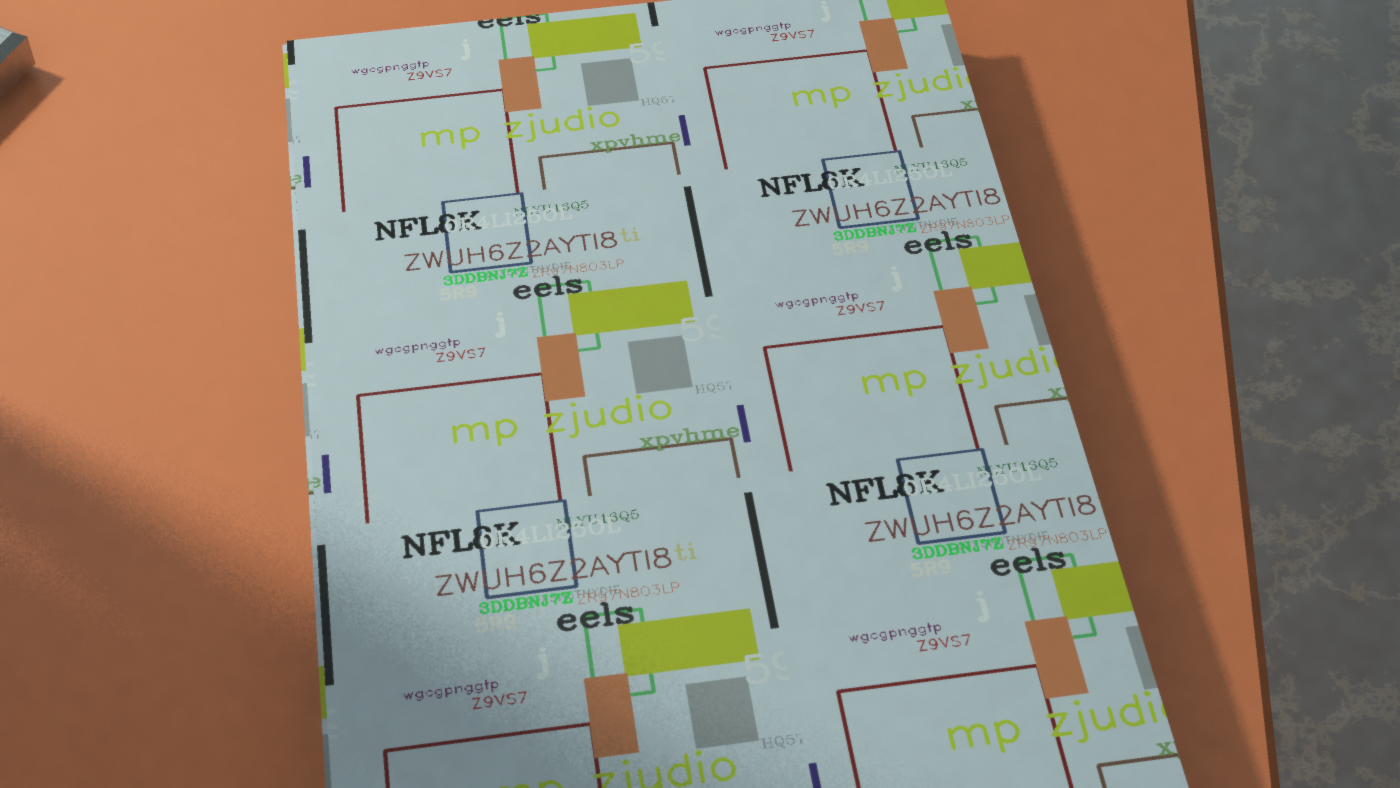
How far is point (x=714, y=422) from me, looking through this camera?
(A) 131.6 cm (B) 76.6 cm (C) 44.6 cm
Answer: C
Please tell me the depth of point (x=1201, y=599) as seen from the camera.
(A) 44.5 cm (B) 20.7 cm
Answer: A
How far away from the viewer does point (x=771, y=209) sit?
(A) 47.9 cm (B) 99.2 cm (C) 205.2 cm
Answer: A
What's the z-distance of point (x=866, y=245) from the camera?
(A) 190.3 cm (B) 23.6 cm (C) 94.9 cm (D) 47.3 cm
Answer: D
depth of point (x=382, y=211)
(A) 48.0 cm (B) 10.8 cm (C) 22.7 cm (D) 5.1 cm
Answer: A
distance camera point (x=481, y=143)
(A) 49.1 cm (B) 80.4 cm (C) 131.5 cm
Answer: A
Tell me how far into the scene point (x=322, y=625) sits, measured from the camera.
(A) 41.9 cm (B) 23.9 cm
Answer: A
